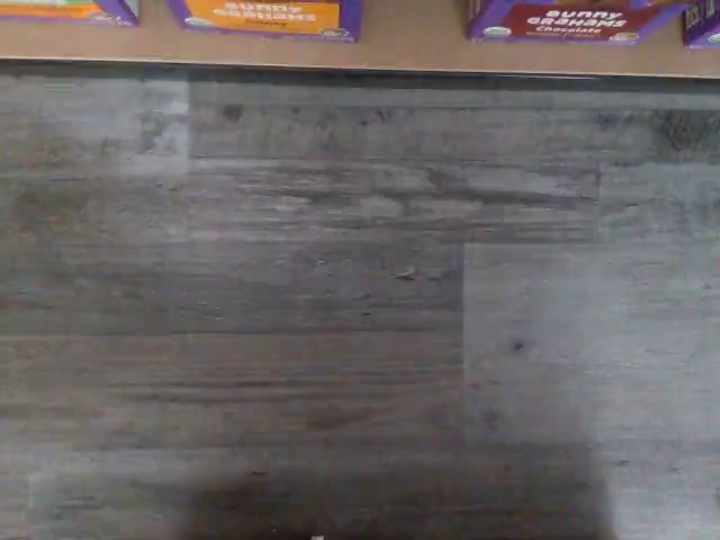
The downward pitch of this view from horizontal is 87 deg.
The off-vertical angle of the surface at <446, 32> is 90 deg.
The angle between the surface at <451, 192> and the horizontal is 0 deg.
